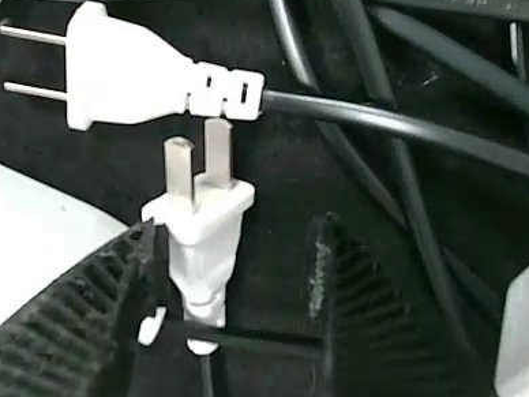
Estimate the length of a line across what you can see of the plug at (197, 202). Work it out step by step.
Actual span ≈ 3.7 cm
Endpoints: (178, 289), (217, 119)
Apparent span = √((217 - 178)² + (289 - 119)²) = 174 px
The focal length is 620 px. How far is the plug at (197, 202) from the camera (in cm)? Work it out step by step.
Depth = focal length × actual span / apparent span = 620 × 3.7 / 174 = 13.2 cm
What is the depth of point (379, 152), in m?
0.13
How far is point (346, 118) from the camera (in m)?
0.11
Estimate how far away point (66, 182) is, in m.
0.14
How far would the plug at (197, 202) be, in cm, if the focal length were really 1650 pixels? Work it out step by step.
Depth = focal length × actual span / apparent span = 1650 × 3.7 / 174 = 35.1 cm
